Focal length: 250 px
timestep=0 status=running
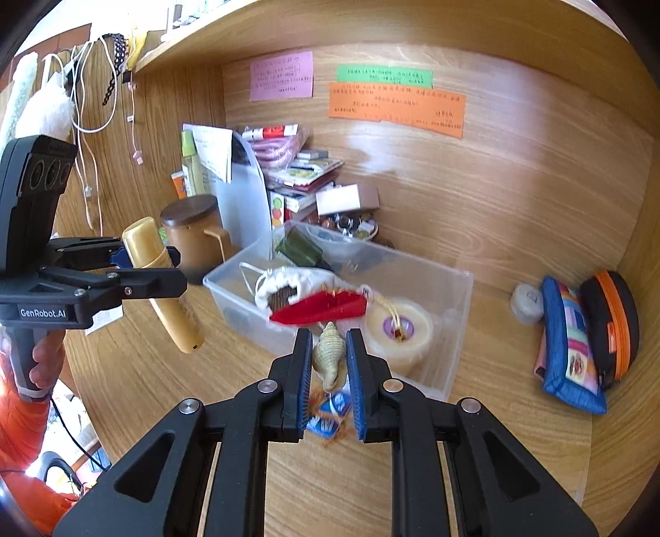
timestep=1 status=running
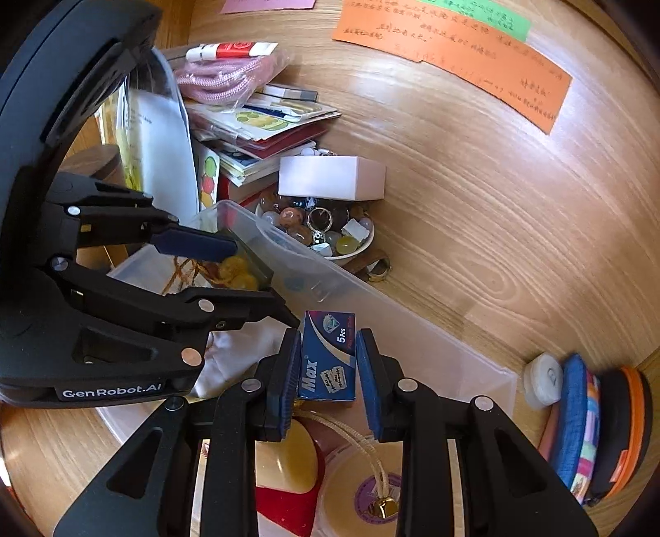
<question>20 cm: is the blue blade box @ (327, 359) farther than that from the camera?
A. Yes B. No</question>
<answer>B</answer>
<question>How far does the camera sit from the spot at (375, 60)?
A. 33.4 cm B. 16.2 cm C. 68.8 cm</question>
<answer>B</answer>
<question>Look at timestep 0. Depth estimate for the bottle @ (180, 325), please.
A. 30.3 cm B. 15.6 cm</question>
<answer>B</answer>
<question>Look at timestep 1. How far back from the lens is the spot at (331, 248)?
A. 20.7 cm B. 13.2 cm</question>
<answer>A</answer>
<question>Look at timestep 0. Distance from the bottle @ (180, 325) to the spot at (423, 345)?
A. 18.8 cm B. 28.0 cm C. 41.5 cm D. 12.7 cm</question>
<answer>A</answer>
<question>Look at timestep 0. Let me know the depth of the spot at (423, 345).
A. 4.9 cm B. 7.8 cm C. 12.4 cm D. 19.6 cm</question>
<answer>D</answer>
